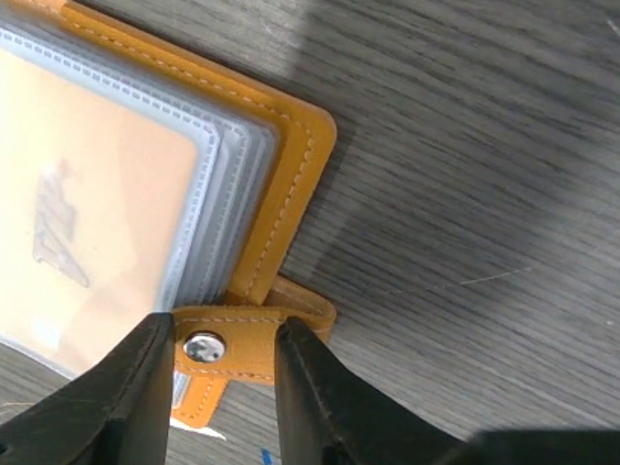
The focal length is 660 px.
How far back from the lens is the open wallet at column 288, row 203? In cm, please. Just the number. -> 13.2
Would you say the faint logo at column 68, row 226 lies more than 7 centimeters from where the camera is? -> Yes
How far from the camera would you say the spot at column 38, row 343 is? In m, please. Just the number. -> 0.166
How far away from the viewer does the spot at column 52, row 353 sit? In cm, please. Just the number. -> 16.7
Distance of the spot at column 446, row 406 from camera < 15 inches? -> Yes
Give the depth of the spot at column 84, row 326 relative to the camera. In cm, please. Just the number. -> 15.6
